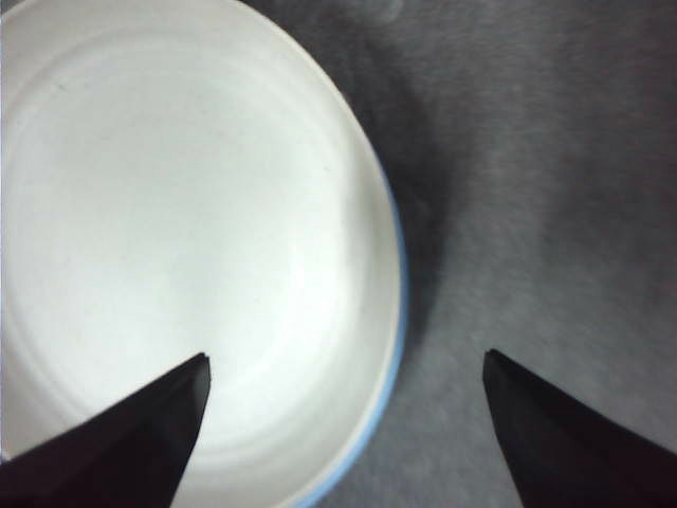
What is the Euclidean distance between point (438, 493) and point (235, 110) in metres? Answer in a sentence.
The distance of point (438, 493) from point (235, 110) is about 0.168 m.
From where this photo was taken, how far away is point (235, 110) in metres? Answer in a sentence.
The distance from the camera to point (235, 110) is 0.192 m.
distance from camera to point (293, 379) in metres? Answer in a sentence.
From the lens, point (293, 379) is about 0.188 m away.
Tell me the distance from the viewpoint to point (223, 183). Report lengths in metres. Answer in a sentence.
The distance between the camera and point (223, 183) comes out to 0.196 m.
